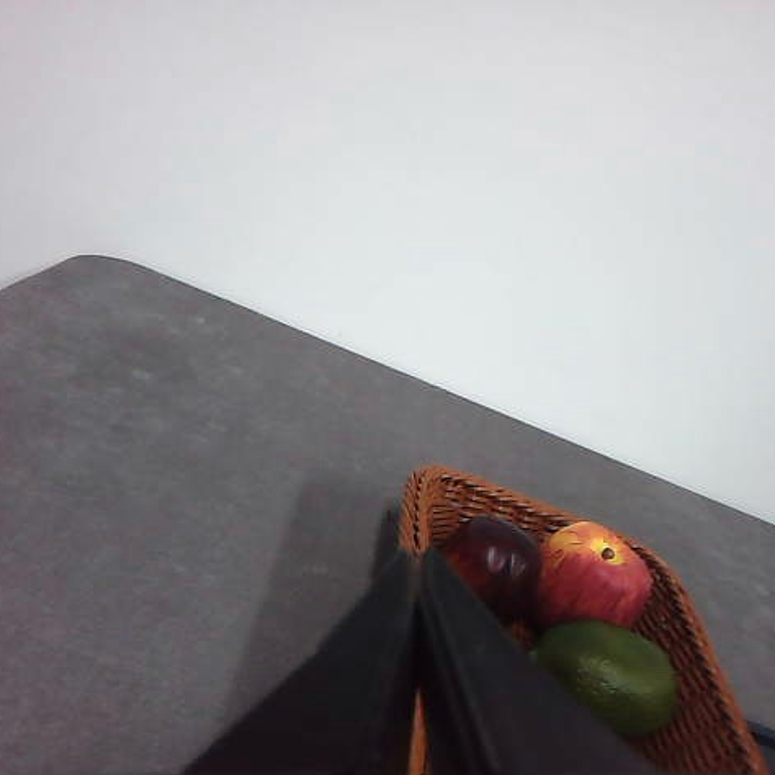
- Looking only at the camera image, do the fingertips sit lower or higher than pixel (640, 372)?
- The fingertips are lower in the camera image.
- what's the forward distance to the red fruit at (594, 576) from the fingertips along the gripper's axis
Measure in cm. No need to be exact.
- Around 26 centimeters forward.
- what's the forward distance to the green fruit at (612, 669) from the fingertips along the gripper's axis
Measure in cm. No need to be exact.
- Around 21 centimeters forward.
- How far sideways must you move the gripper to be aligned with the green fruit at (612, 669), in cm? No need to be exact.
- Around 10 centimeters right.
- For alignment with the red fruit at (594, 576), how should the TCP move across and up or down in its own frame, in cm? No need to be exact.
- It's 10 centimeters right and 18 centimeters down.
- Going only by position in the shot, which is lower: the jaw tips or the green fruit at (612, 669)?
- The green fruit at (612, 669) is lower in the shot.
